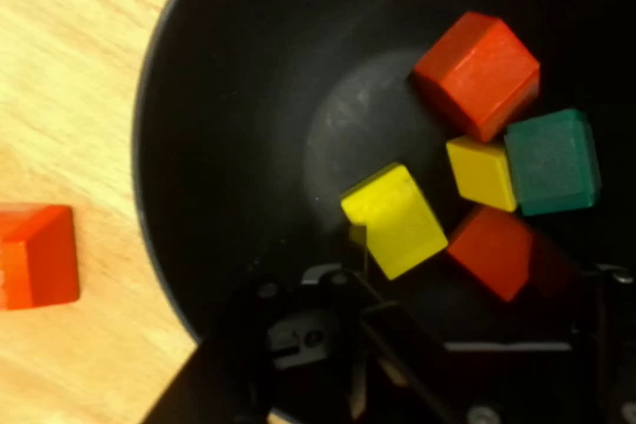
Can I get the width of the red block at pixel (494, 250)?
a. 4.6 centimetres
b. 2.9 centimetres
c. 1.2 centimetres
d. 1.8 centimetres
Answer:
b. 2.9 centimetres
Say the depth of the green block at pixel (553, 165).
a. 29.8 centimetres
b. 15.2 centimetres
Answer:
b. 15.2 centimetres
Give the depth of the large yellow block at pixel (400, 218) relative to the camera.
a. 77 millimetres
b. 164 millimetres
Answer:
b. 164 millimetres
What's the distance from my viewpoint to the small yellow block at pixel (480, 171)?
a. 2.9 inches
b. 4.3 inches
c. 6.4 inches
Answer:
c. 6.4 inches
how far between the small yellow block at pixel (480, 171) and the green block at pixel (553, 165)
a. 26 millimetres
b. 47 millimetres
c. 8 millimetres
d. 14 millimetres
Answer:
a. 26 millimetres
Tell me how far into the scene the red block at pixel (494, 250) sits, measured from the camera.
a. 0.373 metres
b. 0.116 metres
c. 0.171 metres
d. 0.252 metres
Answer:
c. 0.171 metres
